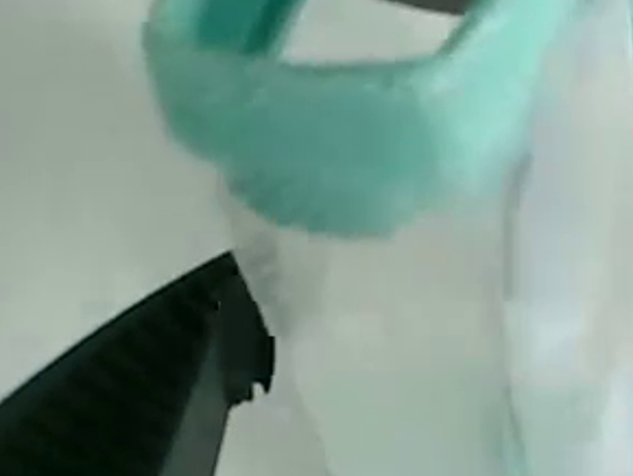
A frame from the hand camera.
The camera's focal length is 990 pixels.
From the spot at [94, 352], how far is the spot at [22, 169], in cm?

12.3 centimeters

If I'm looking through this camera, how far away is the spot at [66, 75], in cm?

23.2 centimeters

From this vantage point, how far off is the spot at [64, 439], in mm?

95 millimeters

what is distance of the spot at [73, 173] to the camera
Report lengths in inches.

8.9 inches

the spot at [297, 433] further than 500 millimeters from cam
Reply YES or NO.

NO

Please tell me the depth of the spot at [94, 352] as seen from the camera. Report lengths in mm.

109 millimeters

